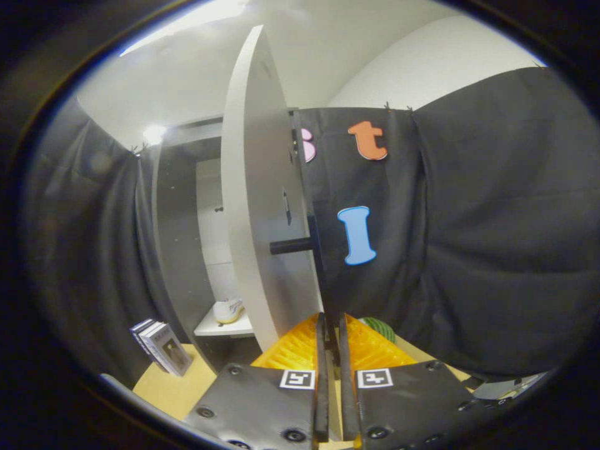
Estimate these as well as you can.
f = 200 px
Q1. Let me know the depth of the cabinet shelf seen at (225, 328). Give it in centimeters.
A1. 45.0 centimetres

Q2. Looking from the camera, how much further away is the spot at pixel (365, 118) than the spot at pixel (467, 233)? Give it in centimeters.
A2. 29.5 centimetres

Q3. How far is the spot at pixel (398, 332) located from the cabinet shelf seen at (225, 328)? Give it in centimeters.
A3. 107.1 centimetres

